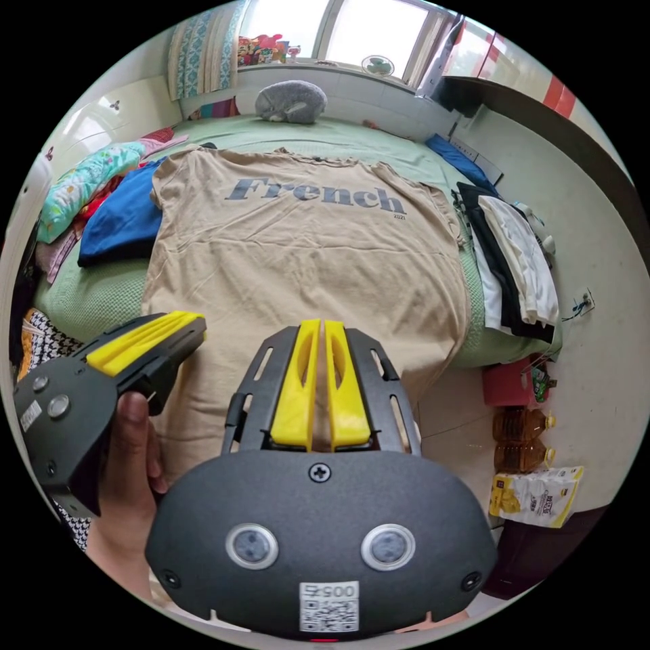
From the point at 468,363, how far is the point at 462,335? In inches, please.
About 3.8 inches
how far away is the point at 219,364 from the point at 430,204
In inches, please.
About 20.3 inches
Which is at less depth: the point at 468,363 or the point at 462,335?
The point at 462,335
Find the distance between the point at 219,364 and the camera. In inches, please.
About 7.1 inches
